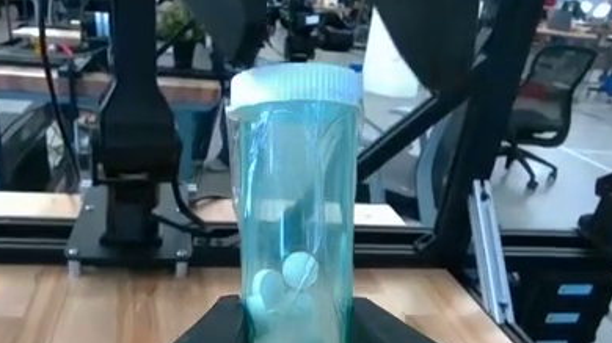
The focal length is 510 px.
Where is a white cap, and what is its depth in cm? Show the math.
Position in the image: (280, 82)
Edges: (231, 89), (361, 82)
Apparent size = √((361 − 231)² + (89 − 82)²) = 130 px
Real size ≈ 2.6 cm
Distance from the camera = focal length × real size ÷ apparent size = 510 × 2.6 ÷ 130 = 10.2 cm
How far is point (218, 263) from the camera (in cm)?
55.5
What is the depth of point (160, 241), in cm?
53.7
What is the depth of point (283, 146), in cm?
9.6
